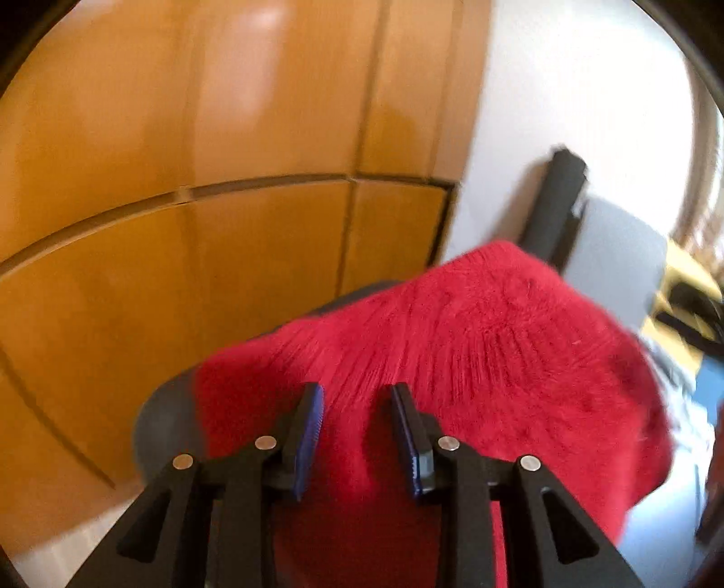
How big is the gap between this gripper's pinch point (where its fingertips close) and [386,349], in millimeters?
24

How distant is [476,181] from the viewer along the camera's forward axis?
1065 mm

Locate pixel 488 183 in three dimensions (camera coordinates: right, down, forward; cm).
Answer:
(58.5, -58.4, 103.3)

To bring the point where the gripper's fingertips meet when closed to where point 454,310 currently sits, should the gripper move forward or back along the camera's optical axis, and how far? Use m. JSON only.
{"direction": "forward", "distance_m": 0.025}

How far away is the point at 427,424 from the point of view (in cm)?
8.8

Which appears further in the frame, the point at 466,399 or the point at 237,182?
the point at 237,182

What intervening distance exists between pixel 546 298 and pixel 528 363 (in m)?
0.07

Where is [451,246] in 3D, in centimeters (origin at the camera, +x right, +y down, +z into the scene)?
(46.5, -33.6, 127.8)

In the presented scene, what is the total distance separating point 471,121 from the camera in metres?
0.86

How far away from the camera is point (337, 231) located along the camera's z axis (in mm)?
580

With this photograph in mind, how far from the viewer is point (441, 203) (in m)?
0.85

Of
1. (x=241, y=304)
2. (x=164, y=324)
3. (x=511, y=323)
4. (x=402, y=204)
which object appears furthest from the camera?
(x=402, y=204)

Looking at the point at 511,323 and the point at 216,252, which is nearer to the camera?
the point at 511,323

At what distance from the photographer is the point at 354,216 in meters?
0.59

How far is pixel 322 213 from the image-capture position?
0.53m

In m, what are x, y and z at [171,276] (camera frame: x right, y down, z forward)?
(-0.270, -0.057, 0.340)

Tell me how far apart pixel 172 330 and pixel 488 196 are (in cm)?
124.6

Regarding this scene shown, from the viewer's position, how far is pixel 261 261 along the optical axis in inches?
18.15

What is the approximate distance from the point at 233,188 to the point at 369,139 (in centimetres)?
33.3

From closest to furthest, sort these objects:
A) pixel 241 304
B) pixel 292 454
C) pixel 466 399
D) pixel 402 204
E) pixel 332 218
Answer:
pixel 292 454, pixel 466 399, pixel 241 304, pixel 332 218, pixel 402 204

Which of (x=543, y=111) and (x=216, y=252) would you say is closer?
(x=216, y=252)

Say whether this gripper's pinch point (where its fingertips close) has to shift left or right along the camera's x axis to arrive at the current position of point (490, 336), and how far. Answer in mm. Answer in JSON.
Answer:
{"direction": "right", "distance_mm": 73}

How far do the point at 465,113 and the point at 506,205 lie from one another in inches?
17.13

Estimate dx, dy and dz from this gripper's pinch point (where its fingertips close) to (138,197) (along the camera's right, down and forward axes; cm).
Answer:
(-27.5, -18.4, 11.7)

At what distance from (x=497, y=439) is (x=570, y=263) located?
0.93 metres

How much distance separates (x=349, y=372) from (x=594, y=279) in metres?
0.96

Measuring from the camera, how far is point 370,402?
0.11 metres
